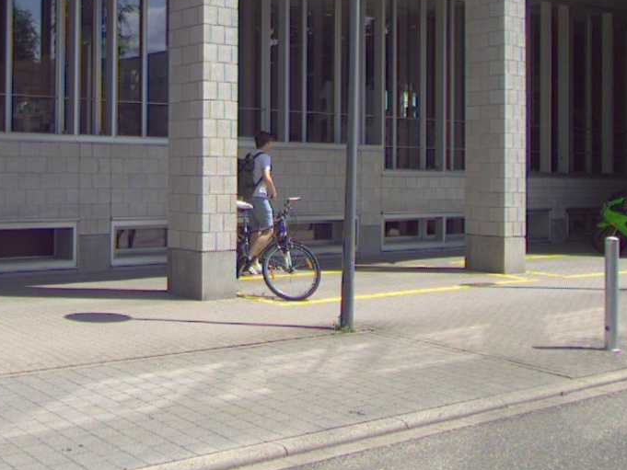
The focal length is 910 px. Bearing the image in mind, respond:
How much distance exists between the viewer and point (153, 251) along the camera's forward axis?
12.7 m

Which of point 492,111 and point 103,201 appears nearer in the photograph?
point 103,201

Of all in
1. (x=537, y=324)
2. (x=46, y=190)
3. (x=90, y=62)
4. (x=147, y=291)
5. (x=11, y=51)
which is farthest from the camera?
(x=11, y=51)

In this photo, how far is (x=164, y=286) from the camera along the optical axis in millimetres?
10347

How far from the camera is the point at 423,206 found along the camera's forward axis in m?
16.8

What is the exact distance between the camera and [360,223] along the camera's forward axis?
15.7 metres

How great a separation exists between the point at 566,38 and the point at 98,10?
12.3 metres

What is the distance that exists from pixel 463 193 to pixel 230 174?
3.78 meters

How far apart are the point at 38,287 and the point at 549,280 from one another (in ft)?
21.2

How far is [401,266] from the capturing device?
13.4m

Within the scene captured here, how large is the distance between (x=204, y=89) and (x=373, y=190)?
21.2ft

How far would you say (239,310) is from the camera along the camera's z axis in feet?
29.8

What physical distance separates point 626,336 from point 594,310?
1612 mm

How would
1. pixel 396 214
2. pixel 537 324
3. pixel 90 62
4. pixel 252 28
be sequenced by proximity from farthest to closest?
pixel 396 214
pixel 252 28
pixel 90 62
pixel 537 324

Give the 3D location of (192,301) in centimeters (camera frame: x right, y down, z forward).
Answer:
(-128, 68, 968)

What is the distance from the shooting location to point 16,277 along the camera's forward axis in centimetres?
1066

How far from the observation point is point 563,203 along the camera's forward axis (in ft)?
65.5

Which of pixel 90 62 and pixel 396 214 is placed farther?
pixel 396 214

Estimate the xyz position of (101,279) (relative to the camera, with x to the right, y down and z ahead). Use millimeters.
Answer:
(-2513, 531, 10714)

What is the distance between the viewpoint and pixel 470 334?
28.3 ft

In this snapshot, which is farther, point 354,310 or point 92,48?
point 92,48

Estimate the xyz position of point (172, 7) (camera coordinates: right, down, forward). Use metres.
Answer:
(-1.55, -2.45, 9.98)

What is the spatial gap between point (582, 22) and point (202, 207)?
1367cm
